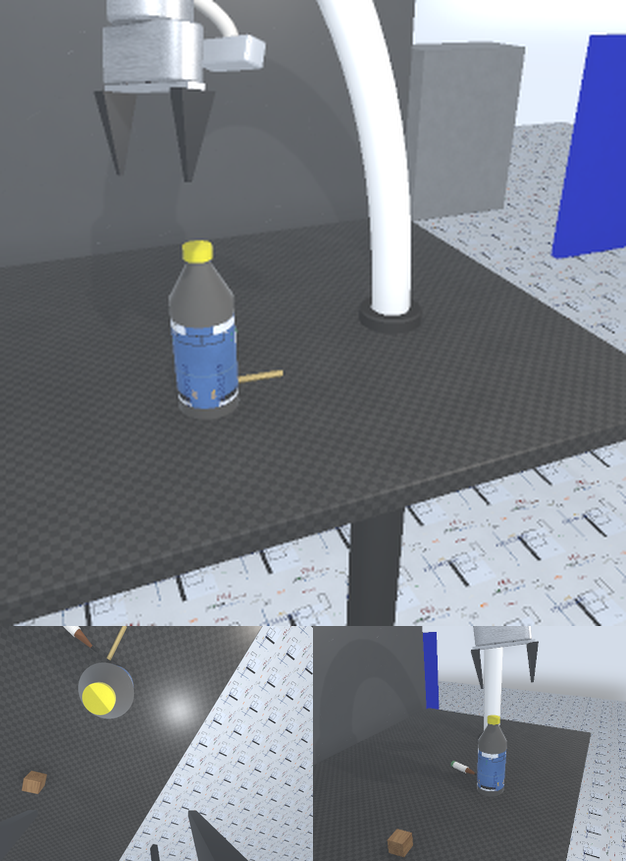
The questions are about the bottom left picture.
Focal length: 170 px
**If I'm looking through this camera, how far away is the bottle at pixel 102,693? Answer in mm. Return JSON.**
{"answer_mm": 162}

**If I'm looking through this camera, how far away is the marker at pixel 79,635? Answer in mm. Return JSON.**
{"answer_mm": 288}

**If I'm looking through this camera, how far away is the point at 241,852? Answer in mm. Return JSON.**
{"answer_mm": 2012}

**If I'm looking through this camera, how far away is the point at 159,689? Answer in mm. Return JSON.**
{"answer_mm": 355}

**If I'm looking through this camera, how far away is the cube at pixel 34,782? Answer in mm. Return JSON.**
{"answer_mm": 364}

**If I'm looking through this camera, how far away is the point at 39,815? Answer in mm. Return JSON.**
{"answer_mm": 437}

